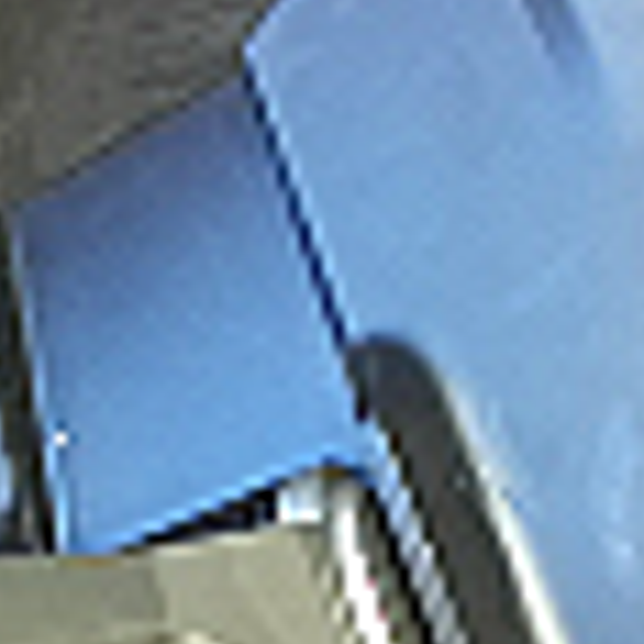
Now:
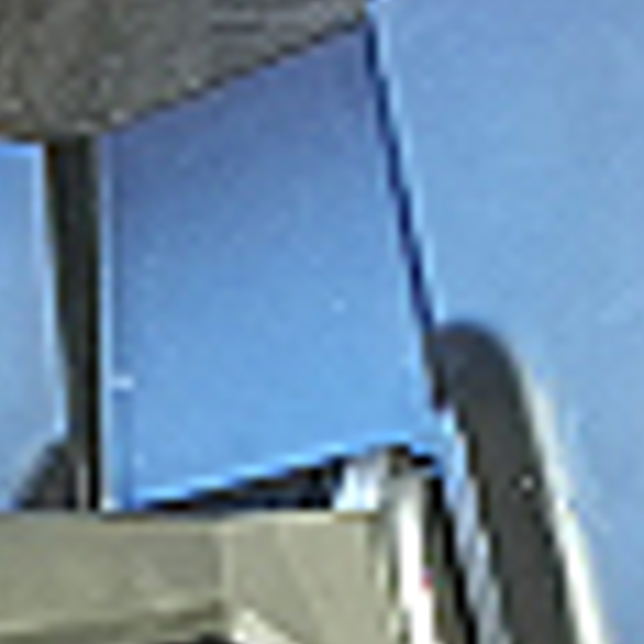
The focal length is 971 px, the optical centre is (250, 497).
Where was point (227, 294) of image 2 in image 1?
[150, 343]
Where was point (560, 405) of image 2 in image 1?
[480, 400]
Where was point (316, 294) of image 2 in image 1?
[235, 330]
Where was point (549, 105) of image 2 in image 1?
[425, 120]
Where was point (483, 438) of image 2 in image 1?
[410, 443]
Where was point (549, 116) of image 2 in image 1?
[427, 131]
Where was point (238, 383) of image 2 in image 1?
[173, 427]
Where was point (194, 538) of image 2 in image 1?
[131, 567]
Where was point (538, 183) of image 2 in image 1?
[426, 194]
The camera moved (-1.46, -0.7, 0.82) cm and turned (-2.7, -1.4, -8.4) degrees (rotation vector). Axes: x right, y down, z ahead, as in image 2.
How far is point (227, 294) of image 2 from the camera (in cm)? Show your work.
In image 1: (150, 343)
Lens distortion: small
Without the rotation = (150, 343) rotated by (2.7, 1.4, 8.4) degrees = (200, 285)
Disparity in x = 200 − 227 = -27 px
Pixels from centre = 200 − 250 = -50 px
Depth = (focal length × move right − pixels from centre × move ahead) ÷ disparity = (971 × (-1.46) − (-50) × 0.82) ÷ (-27) = (-1417.66 − (-41)) ÷ (-27) = -1376.66 ÷ (-27) = 51.0 cm
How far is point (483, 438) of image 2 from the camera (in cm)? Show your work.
In image 1: (410, 443)
Lens distortion: small
Without the rotation = (410, 443) rotated by (2.7, 1.4, 8.4) degrees = (445, 423)
Disparity in x = 445 − 483 = -38 px
Pixels from centre = 445 − 250 = 195 px
Depth = (focal length × move right − pixels from centre × move ahead) ÷ disparity = (971 × (-1.46) − 195 × 0.82) ÷ (-38) = (-1417.66 − 159.9) ÷ (-38) = -1577.56 ÷ (-38) = 41.5 cm
